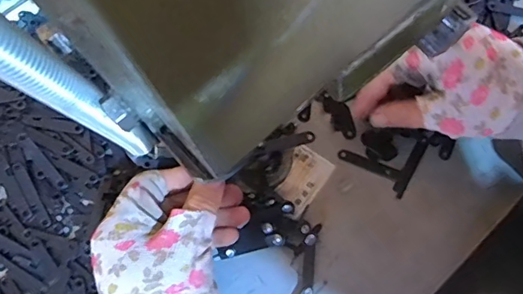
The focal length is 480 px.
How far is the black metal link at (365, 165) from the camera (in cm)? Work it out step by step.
Edge pixels: (338, 152), (399, 176)
True size ≈ 5.0 cm
Apparent size = √((399 - 338)² + (176 - 152)²) = 66 px
Depth = focal length · true size / apparent size = 480 · 5.0 / 66 = 36.4 cm
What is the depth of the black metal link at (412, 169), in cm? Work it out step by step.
Edge pixels: (426, 138), (396, 197)
True size ≈ 5.1 cm
Apparent size = √((426 - 396)² + (197 - 138)²) = 66 px
Depth = focal length · true size / apparent size = 480 · 5.1 / 66 = 37.1 cm
